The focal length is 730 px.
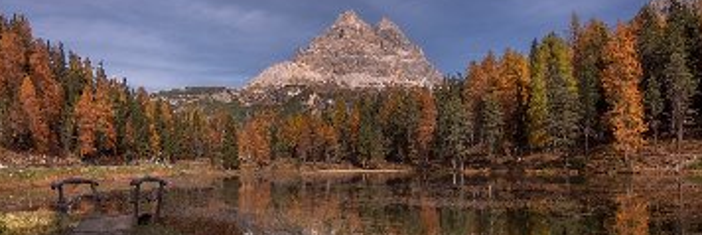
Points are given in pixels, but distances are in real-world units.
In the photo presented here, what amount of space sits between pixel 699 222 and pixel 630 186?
2945 cm

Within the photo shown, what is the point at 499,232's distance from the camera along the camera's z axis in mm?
37674

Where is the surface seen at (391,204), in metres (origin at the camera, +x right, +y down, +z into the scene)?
(3.08, 6.75, 56.99)

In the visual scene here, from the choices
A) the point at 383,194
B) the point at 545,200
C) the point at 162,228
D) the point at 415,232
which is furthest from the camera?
the point at 383,194

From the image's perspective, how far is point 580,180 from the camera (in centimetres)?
8013

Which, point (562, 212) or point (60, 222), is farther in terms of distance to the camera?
point (562, 212)

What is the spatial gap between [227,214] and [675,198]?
31896mm

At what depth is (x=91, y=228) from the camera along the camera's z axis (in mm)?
33734

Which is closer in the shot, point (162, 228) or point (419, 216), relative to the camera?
point (162, 228)

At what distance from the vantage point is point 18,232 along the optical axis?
102 feet

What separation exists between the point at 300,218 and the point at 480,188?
29406 mm

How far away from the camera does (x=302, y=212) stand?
52386 mm

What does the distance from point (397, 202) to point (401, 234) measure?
67.7 ft

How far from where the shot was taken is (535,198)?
190 ft

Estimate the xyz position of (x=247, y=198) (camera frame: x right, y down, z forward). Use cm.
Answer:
(-988, 769, 6873)

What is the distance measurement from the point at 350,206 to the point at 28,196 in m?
30.2

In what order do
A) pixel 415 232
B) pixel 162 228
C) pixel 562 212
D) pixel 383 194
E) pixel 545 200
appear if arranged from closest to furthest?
1. pixel 162 228
2. pixel 415 232
3. pixel 562 212
4. pixel 545 200
5. pixel 383 194

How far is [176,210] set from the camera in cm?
5247

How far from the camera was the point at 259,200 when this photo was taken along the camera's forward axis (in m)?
65.9

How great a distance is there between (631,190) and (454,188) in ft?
57.7

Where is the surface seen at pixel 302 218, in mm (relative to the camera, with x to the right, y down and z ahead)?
(-3219, 6643, 47931)

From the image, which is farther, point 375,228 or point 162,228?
point 375,228

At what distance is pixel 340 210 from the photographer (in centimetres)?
5317
